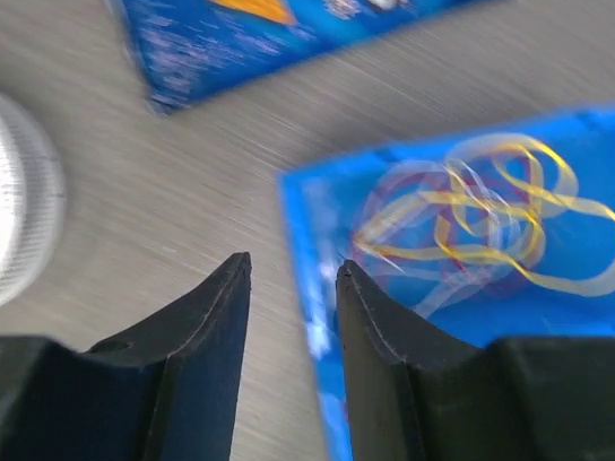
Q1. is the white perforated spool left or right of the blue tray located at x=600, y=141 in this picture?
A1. left

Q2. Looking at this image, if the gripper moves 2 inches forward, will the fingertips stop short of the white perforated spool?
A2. Yes.

